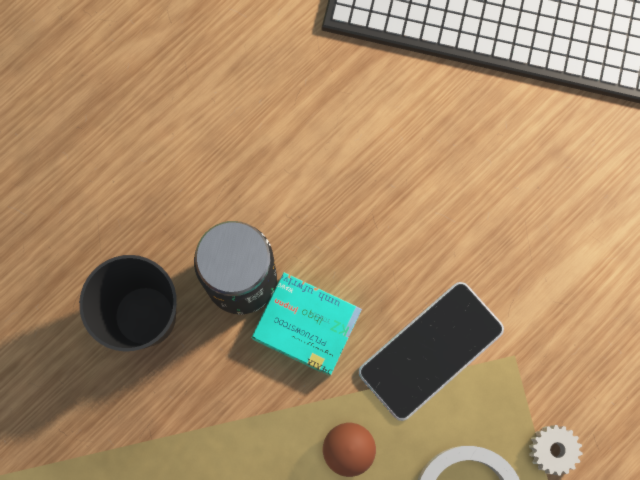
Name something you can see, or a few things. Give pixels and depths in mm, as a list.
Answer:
- cup (128, 303): 1049 mm
- phone (431, 351): 1037 mm

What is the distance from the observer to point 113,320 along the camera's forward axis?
1034 millimetres

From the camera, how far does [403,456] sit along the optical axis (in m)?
1.026

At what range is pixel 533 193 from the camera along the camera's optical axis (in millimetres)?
1079

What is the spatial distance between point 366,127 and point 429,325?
21.5 centimetres

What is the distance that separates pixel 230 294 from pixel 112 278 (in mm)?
134

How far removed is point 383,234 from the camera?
42.10 inches

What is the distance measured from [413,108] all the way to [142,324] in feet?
1.162

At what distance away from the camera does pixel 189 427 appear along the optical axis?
1030 mm

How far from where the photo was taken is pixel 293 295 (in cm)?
102.9

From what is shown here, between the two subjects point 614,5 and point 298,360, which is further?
point 614,5

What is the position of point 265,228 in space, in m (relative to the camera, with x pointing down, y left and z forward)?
(-0.012, 0.055, 1.069)

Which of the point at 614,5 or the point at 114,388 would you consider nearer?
the point at 114,388

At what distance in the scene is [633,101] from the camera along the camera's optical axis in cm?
109.6

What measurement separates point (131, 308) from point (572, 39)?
53.0 cm

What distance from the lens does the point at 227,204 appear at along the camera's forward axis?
1073 mm

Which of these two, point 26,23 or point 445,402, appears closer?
point 445,402

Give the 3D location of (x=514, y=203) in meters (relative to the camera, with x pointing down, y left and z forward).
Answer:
(-0.037, -0.199, 1.077)
